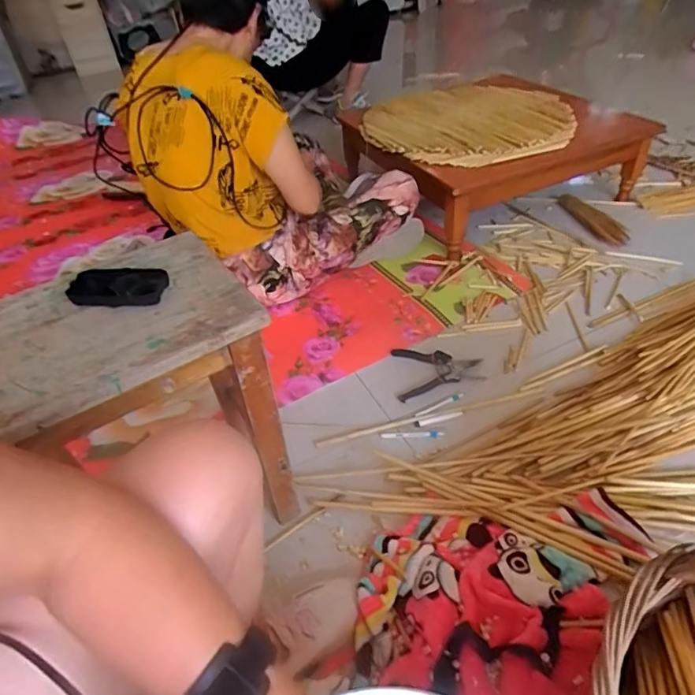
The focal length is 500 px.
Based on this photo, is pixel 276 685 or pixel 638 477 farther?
pixel 638 477

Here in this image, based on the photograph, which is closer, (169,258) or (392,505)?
(169,258)

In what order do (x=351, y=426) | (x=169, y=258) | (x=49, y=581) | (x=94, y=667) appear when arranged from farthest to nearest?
(x=351, y=426)
(x=169, y=258)
(x=94, y=667)
(x=49, y=581)

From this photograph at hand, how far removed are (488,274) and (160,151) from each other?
2.739 feet

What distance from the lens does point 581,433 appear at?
2.925 feet

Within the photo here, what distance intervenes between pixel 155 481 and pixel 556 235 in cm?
135.7

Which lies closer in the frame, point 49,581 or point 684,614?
point 49,581

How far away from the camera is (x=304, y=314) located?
49.73 inches

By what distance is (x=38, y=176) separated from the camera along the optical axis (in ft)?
6.891

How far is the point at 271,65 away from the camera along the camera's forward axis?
224.7 cm

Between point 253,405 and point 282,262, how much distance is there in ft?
2.114

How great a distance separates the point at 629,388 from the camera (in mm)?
953

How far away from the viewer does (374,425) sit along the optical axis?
3.250 ft

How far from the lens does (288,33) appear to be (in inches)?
80.91

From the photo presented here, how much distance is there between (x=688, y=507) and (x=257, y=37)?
1.242 metres

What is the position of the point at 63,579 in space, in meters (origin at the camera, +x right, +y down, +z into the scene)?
(-0.155, 0.127, 0.273)

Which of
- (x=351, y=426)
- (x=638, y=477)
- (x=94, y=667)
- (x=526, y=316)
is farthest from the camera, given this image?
(x=526, y=316)

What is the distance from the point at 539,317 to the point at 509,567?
64.4cm

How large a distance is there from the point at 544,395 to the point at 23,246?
5.431 ft

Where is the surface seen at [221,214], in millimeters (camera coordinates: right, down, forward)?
(-281, -297, 1119)

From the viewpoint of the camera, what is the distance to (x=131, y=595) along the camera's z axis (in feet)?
0.926

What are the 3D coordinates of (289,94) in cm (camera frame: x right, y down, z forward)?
(-26.7, -116.5, 231.2)

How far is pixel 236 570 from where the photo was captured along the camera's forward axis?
411 millimetres
